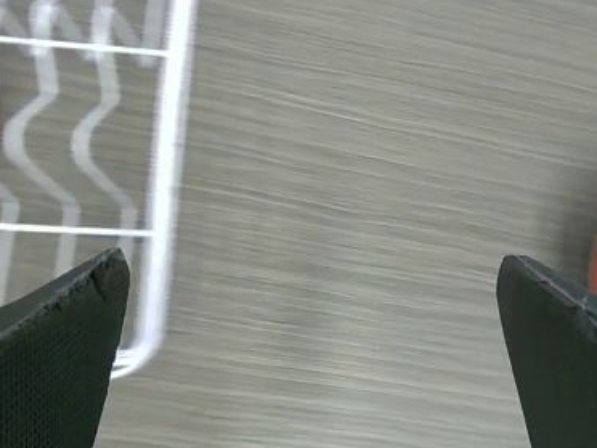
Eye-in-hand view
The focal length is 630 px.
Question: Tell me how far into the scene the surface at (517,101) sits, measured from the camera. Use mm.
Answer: Looks like 418 millimetres.

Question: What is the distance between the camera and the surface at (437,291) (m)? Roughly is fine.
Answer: Roughly 0.37 metres from the viewpoint.

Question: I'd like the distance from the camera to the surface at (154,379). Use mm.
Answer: About 339 millimetres.

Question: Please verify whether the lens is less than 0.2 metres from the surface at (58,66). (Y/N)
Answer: N.

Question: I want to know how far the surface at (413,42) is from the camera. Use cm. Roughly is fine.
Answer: 42 centimetres.

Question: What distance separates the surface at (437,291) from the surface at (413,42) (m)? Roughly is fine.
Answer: The distance is about 0.17 metres.

